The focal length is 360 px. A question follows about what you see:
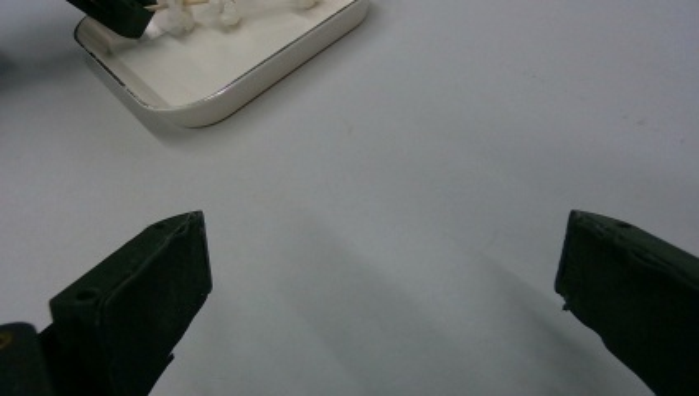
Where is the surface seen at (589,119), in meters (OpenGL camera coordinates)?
(0.098, 0.032, -0.145)

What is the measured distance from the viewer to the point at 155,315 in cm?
6.8

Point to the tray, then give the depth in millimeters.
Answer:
[249,75], 167 millimeters

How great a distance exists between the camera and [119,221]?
0.495ft

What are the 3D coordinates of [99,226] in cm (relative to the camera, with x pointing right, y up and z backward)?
(-10.6, -1.3, -15.1)

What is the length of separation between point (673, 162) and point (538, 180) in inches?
1.86

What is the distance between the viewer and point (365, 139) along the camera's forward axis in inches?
6.18

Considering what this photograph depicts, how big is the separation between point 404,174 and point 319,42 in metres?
0.10

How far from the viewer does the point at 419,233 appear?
12.7 cm

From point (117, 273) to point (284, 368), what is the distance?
0.207 feet

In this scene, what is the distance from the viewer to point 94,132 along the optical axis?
0.619ft

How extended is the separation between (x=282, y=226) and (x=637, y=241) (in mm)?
106

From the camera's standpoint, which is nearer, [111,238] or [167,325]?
[167,325]

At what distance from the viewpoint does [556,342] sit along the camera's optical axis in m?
0.10

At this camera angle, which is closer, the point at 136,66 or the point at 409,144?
the point at 409,144

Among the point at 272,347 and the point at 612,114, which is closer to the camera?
the point at 272,347

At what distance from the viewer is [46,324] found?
0.12 m

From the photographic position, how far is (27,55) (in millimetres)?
250
